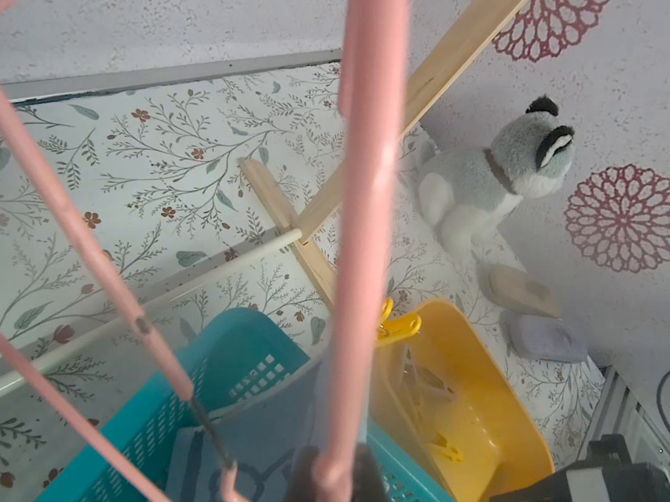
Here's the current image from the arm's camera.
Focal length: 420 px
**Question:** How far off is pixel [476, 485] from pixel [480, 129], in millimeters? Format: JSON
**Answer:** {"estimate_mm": 557}

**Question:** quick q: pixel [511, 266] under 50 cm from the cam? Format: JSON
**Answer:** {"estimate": false}

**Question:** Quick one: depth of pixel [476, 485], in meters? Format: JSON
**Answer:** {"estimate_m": 0.499}

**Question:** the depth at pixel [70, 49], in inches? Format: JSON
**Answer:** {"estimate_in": 18.2}

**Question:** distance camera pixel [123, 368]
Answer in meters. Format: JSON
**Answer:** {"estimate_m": 0.371}

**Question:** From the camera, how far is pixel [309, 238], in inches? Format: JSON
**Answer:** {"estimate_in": 19.9}

